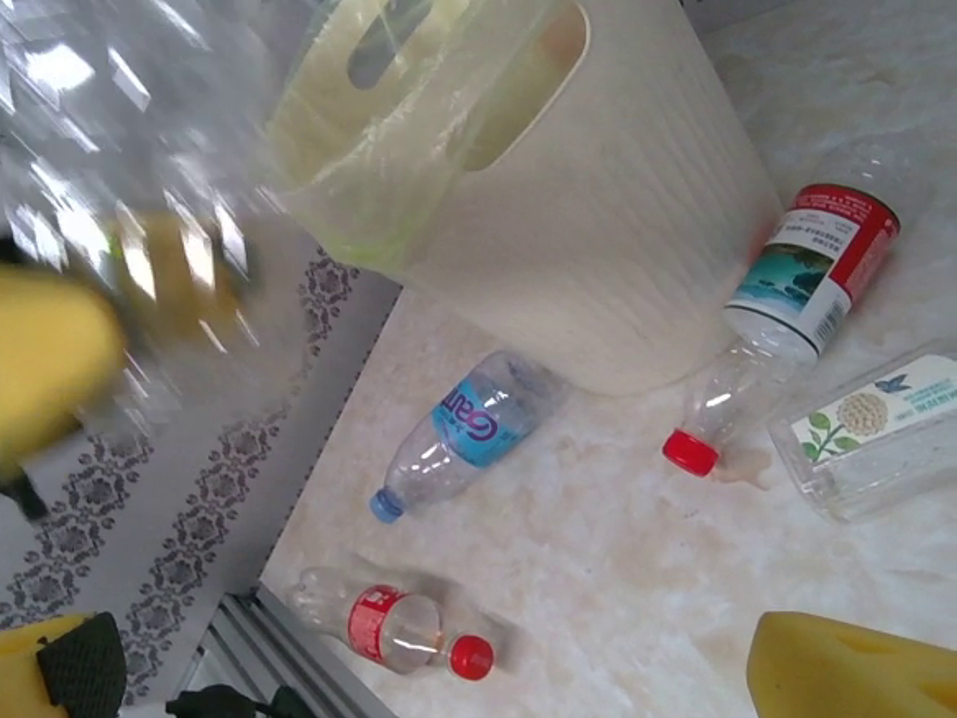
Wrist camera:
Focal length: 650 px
Question: How far do the arm's fingertips sit from the white printed label at 911,395? [centimeters] No need to be exact. Don't use digits.
Answer: thirty-two centimetres

